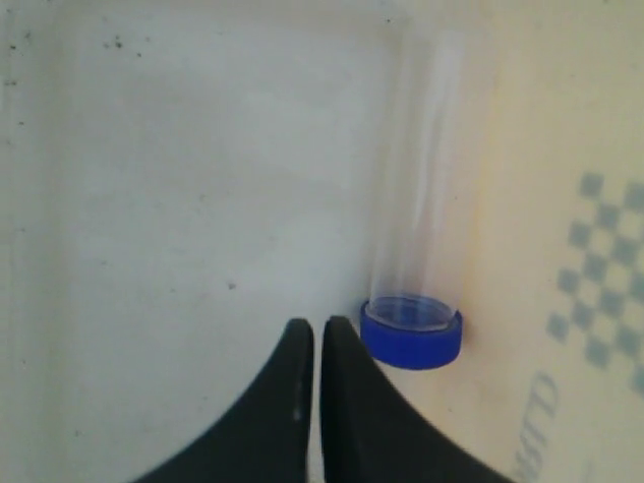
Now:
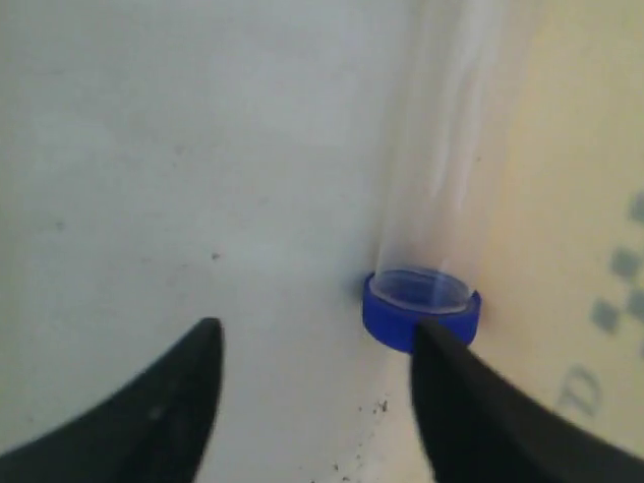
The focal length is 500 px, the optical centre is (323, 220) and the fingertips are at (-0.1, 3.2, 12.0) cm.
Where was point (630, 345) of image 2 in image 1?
[576, 350]
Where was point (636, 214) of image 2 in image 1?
[572, 239]
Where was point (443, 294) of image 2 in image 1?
[427, 314]
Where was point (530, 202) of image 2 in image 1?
[497, 232]
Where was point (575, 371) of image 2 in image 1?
[538, 376]
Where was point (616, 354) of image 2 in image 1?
[566, 359]
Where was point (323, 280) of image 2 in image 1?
[326, 304]
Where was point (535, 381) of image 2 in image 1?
[509, 385]
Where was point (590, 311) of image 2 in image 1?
[546, 324]
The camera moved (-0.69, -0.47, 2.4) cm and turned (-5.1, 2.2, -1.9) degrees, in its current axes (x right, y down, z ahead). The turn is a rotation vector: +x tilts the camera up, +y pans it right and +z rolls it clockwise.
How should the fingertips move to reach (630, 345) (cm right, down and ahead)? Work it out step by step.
Same point in image 1: (576, 350)
Lens distortion: small
With the camera's turn undone = (576, 350) rotated by (5.1, -2.2, 1.9) degrees = (544, 309)
Shift in x = 544 - 630 = -86 px
Pixels from centre = 544 - 323 = 221 px
Depth = (focal length * move right - pixels from centre * move ahead) / shift = (500 * (-0.69) - 221 * 2.4) / (-86) = (-345 - 530.4) / (-86) = -875.4 / (-86) = 10.2 cm
Right of the camera = (x - centre x) * depth / focal length = (630 - 323) * 10.2 / 500 = 6.3 cm
Down from the camera = (y - centre y) * depth / focal length = (345 - 220) * 10.2 / 500 = 2.5 cm
From the fingertips = (right, down, depth) - fingertips = (6.3, 2.5, 10.2) - (-0.1, 3.2, 12.0) = (6.4, -0.7, -1.8) cm
Between the fingers? no
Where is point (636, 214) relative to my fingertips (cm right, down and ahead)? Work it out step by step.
Same point in image 1: (572, 239)
Lens distortion: small
With the camera's turn undone = (572, 239) rotated by (5.1, -2.2, 1.9) degrees = (548, 202)
Shift in x = 548 - 636 = -88 px
Pixels from centre = 548 - 323 = 225 px
Depth = (focal length * move right - pixels from centre * move ahead) / shift = (500 * (-0.69) - 225 * 2.4) / (-88) = (-345 - 540) / (-88) = -885 / (-88) = 10.1 cm
Right of the camera = (x - centre x) * depth / focal length = (636 - 323) * 10.1 / 500 = 6.3 cm
Down from the camera = (y - centre y) * depth / focal length = (214 - 220) * 10.1 / 500 = -0.1 cm
From the fingertips = (right, down, depth) - fingertips = (6.3, -0.1, 10.1) - (-0.1, 3.2, 12.0) = (6.4, -3.3, -1.9) cm
Between the fingers? no
